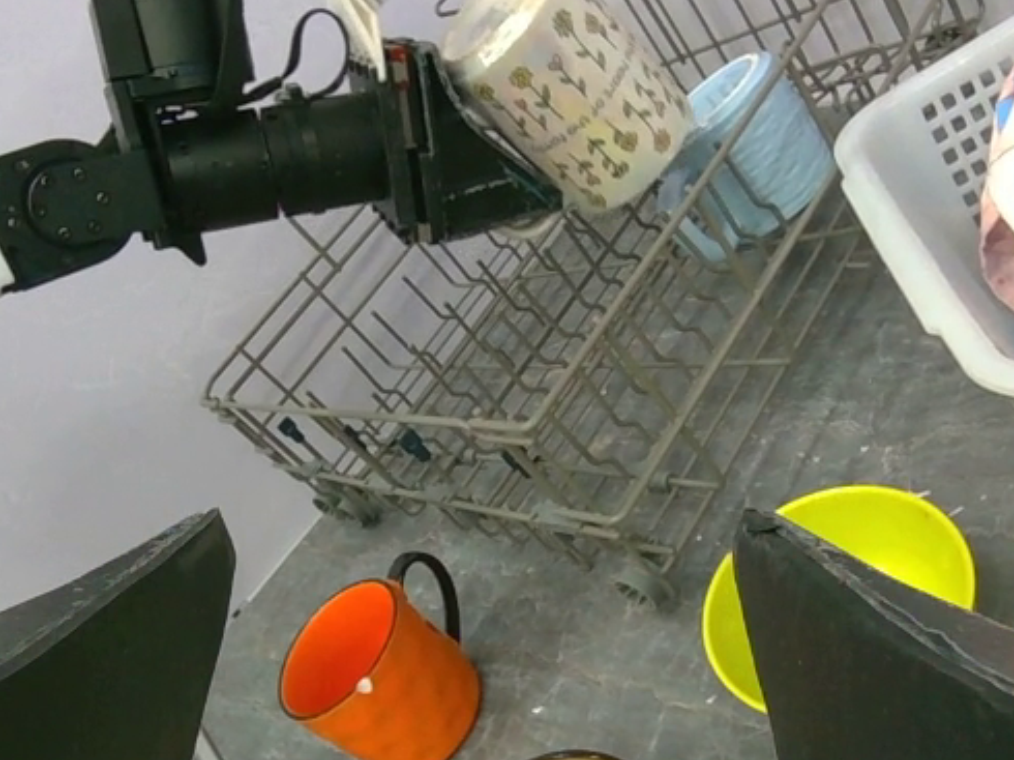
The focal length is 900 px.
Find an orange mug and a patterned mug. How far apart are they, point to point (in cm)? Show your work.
Orange mug: pixel (381, 686), depth ≈ 46.9 cm
Patterned mug: pixel (570, 85), depth ≈ 45.0 cm
Gap in the image plane ≈ 32.3 cm
Depth gap = 46.9 − 45.0 = 1.9 cm
Straight-line distance = √(gap in the image plane² + depth gap²) = √(32.3² + 1.9²) = 32.4 cm
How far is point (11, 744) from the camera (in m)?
0.08
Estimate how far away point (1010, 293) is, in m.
0.42
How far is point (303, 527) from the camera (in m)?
0.83
